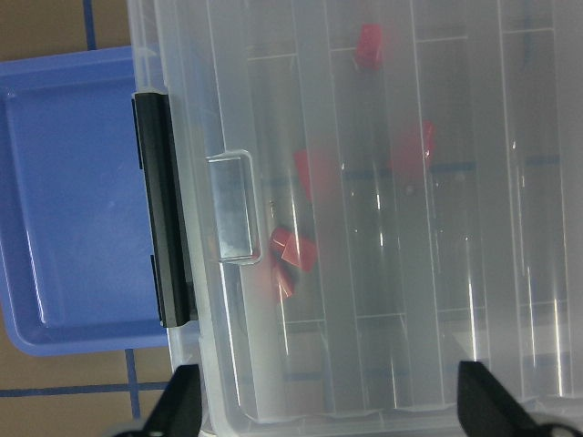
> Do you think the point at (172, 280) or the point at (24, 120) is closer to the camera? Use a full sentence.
In this photo, of the point at (172, 280) and the point at (24, 120), the one closer to the camera is the point at (172, 280).
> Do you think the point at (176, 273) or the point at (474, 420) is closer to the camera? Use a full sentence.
In this photo, of the point at (176, 273) and the point at (474, 420), the one closer to the camera is the point at (474, 420).
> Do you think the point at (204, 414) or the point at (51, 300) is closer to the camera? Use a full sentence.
In this photo, of the point at (204, 414) and the point at (51, 300), the one closer to the camera is the point at (204, 414).
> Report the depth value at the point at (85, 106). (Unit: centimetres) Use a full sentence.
The camera sees the point at (85, 106) at a depth of 48.7 cm.
